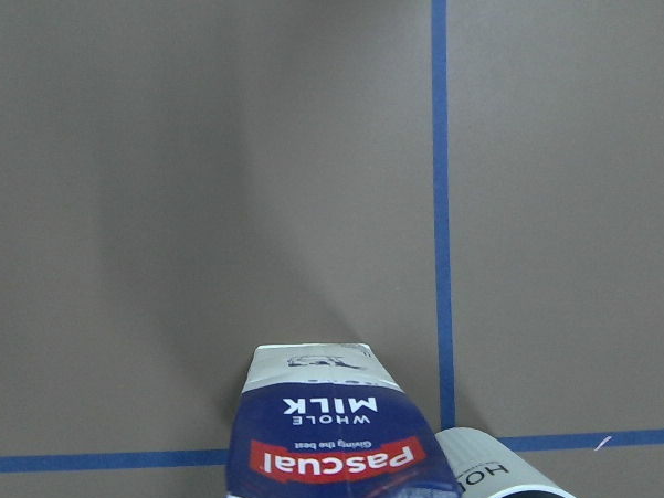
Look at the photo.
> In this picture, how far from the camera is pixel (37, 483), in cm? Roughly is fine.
32 centimetres
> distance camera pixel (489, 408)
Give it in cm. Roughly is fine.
35 centimetres
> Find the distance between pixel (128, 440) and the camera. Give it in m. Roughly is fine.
0.33 metres
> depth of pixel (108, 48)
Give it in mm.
327 millimetres
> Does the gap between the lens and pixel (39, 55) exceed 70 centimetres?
no
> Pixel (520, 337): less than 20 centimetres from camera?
no
